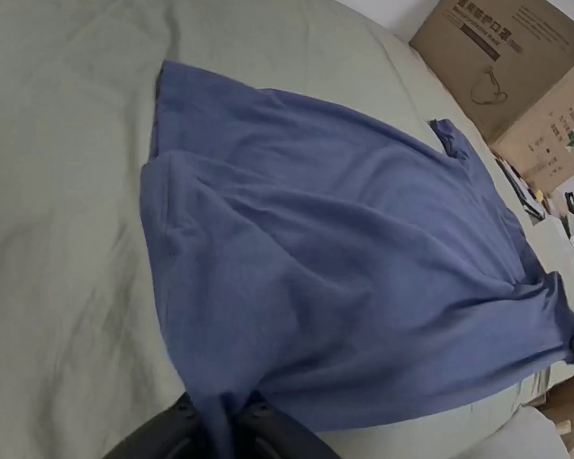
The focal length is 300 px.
1. Given point 148,187 and point 72,213, return the one farther from the camera.
(A) point 148,187
(B) point 72,213
A
2. Compute the depth difference, point 441,234 minus point 26,112.
(A) 7.5 centimetres
(B) 13.7 centimetres
B
3. Could you check which is nearer to the camera, point 153,215 or point 233,108?
(A) point 233,108
(B) point 153,215
B
